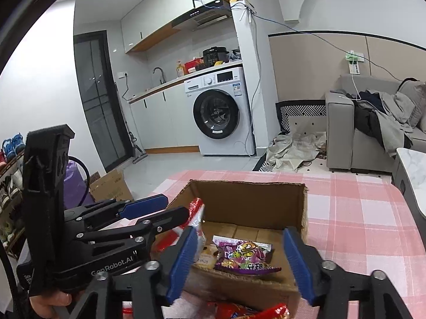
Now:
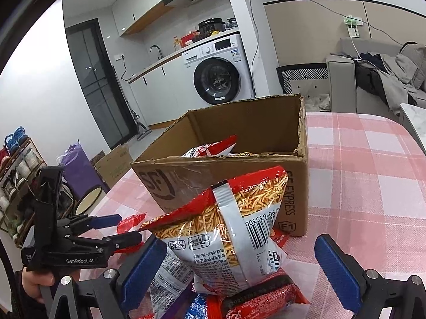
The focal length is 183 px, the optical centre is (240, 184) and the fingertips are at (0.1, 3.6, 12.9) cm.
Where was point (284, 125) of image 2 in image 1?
[286, 209]
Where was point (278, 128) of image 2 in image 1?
[279, 211]
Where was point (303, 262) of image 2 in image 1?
out of view
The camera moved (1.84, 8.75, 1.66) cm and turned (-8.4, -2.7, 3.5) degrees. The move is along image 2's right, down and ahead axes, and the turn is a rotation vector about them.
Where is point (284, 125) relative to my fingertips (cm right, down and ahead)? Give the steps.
Match in image 1: (286, 209)
Lens distortion: too large to triangulate
Depth by eye ≈ 27.5 cm
Right of the camera ≈ 7.1 cm
Down from the camera ≈ -9.6 cm
Offset = (right, down, depth) − fingertips = (7.1, -9.6, 27.5) − (0.1, 3.6, 12.9) = (7.0, -13.2, 14.6) cm
Would closing now pinch that exact spot? no
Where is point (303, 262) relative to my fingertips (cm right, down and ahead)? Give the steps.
Match in image 1: out of view, so can't triangulate
Depth by eye ≈ 17.2 cm
Right of the camera ≈ 6.6 cm
Down from the camera ≈ 8.2 cm
Offset = (right, down, depth) − fingertips = (6.6, 8.2, 17.2) − (0.1, 3.6, 12.9) = (6.5, 4.6, 4.3) cm
Would closing now pinch that exact spot? no
